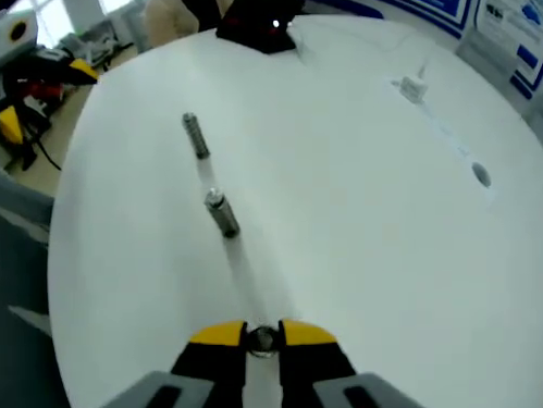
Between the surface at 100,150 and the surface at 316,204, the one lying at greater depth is the surface at 100,150.
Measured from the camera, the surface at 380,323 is 15.0 centimeters away.
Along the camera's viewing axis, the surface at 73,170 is 25.3 centimeters out.
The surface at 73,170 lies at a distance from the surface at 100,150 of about 5.9 centimeters.
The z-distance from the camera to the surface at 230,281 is 17.4 centimeters.
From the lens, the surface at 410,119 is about 27.0 centimeters away.
